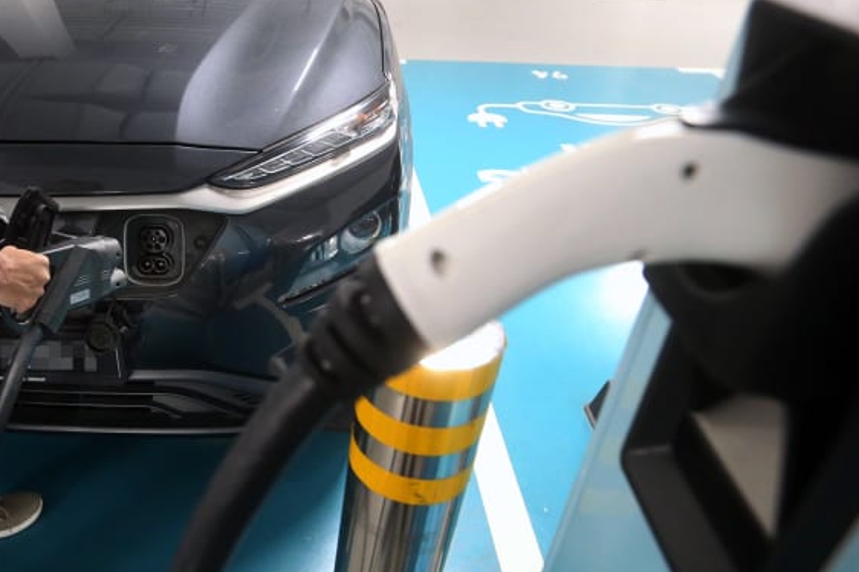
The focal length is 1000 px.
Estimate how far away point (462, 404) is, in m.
1.283
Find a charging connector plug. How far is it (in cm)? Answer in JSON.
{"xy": [78, 279], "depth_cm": 187.9}
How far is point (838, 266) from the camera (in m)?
0.749
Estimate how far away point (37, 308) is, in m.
1.815
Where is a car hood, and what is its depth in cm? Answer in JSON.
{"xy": [103, 66], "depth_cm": 243.4}
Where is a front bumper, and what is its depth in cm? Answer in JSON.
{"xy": [171, 321], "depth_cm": 221.5}
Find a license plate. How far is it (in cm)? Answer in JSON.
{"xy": [40, 367], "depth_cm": 227.3}
